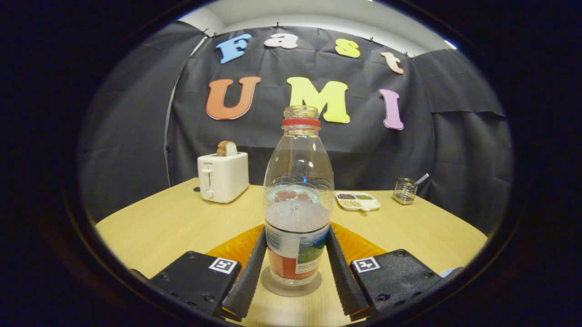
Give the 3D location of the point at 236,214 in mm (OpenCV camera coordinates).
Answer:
(-152, 133, 348)

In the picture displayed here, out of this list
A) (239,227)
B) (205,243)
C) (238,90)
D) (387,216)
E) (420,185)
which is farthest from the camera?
(420,185)

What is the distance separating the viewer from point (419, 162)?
2.512 ft

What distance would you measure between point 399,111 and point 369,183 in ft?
1.90

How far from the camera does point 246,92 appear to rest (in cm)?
65.0

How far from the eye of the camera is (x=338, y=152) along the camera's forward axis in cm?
71.6

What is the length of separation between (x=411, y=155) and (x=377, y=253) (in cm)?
99.5

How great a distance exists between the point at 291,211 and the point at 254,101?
2.384 feet

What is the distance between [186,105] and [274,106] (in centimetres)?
53.8

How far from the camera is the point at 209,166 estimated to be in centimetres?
36.7

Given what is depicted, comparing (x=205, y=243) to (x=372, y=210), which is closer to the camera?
(x=205, y=243)

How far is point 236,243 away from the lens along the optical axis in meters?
0.10

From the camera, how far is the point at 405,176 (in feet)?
2.54

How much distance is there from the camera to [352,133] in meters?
0.71

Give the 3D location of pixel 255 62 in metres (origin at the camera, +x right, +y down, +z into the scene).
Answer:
(-0.230, -0.716, 0.629)

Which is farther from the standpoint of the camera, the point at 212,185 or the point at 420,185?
the point at 420,185

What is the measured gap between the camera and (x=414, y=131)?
730 mm

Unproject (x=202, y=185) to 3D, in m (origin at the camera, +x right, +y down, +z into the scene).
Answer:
(-0.272, 0.054, 0.374)

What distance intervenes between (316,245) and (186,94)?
1.02 m

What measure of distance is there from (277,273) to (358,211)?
0.34 m

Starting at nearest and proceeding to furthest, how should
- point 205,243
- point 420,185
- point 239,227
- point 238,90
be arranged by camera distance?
1. point 205,243
2. point 239,227
3. point 238,90
4. point 420,185

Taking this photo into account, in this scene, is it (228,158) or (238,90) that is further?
(238,90)

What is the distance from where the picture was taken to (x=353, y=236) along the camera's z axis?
0.11 meters
